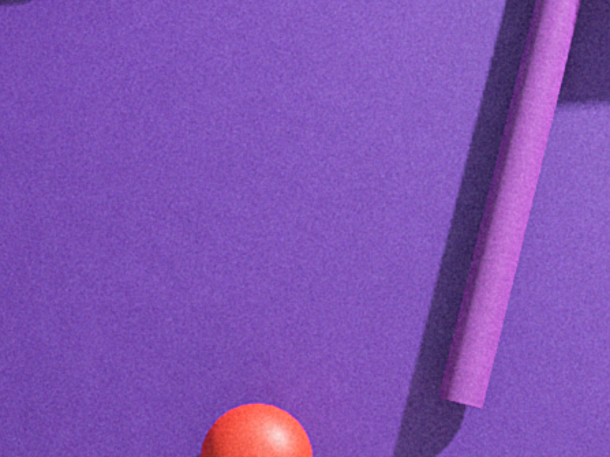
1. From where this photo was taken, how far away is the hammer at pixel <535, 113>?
Around 28.4 in.
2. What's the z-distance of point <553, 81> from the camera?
Its depth is about 28.6 in.
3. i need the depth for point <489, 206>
I'd estimate 28.4 in.
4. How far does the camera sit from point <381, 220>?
29.3 in or so.
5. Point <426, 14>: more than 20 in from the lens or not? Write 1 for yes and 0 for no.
1
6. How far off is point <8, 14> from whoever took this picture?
Depth: 30.4 in.
